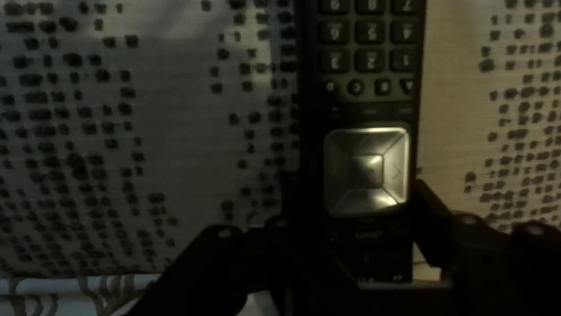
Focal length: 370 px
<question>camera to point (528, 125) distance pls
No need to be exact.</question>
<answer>about 180 mm</answer>
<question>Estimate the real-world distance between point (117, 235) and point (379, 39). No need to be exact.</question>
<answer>about 144 mm</answer>
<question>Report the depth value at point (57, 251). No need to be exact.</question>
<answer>about 183 mm</answer>
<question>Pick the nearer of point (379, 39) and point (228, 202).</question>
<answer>point (379, 39)</answer>
